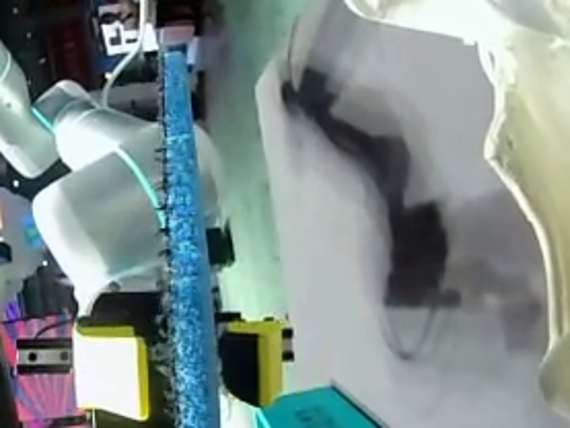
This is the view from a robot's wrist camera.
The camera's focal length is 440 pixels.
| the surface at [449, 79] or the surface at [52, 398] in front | the surface at [449, 79] |
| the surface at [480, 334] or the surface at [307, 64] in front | the surface at [480, 334] |
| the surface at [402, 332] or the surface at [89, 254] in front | the surface at [89, 254] |
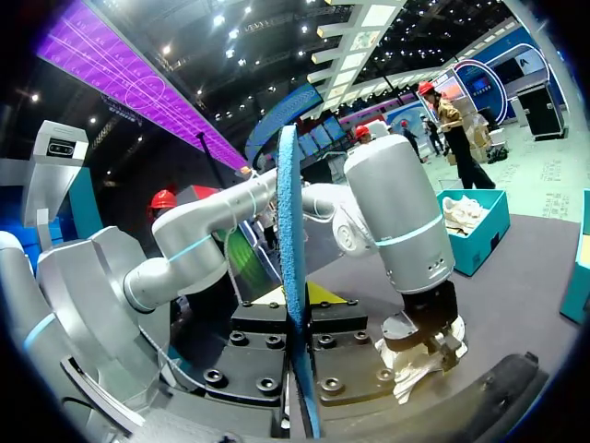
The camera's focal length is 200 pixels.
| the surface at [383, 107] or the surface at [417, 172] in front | the surface at [417, 172] |
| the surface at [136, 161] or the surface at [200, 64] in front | the surface at [200, 64] |
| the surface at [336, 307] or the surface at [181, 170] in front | the surface at [336, 307] |
